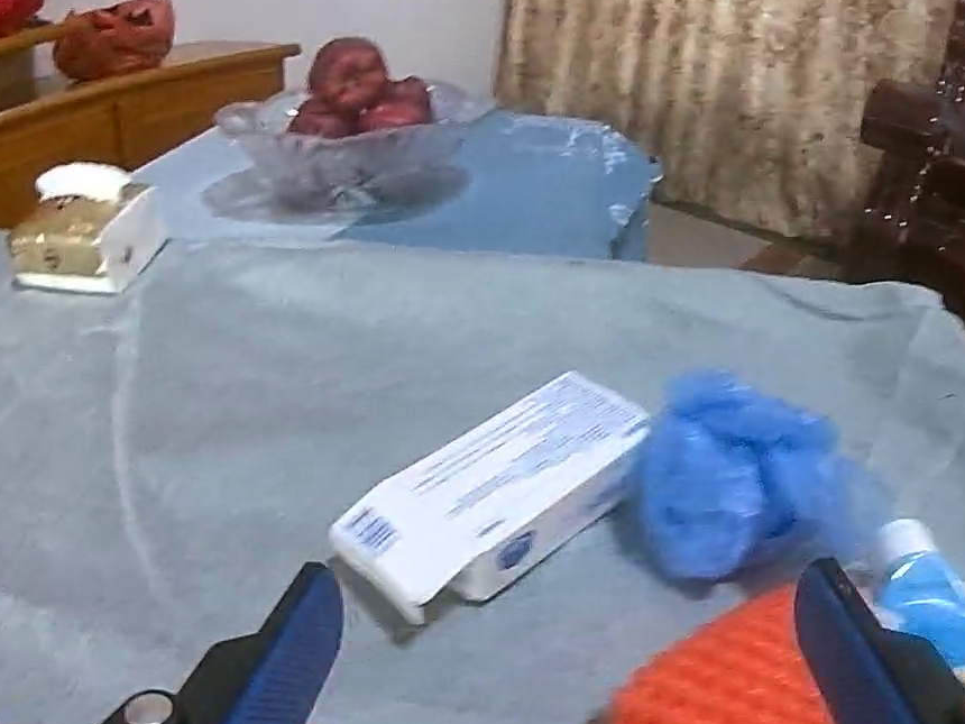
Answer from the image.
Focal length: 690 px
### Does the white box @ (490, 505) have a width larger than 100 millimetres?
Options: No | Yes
No

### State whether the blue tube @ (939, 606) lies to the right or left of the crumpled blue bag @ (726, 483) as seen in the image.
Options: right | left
right

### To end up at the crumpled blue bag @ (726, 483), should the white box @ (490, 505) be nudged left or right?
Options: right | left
right

